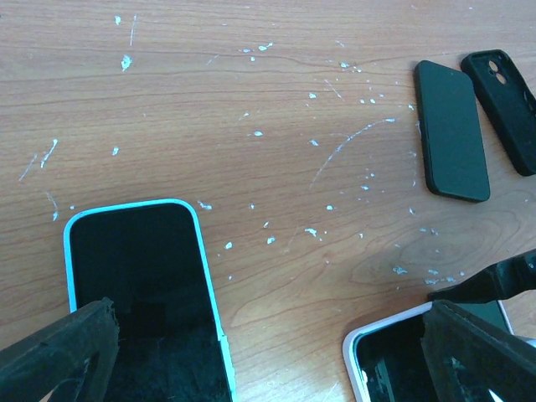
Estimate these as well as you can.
Q1. Which direction and how far sideways to align the fingertips with the black phone case at (508, 102) in centimeters? Tell me briefly.
A1. Estimate: 27.5 cm right.

Q2. How far forward of the tool tip is the black phone case at (508, 102), along the tool axis in centimeters? Answer in a sentence.
A2. The black phone case at (508, 102) is 31.7 cm ahead.

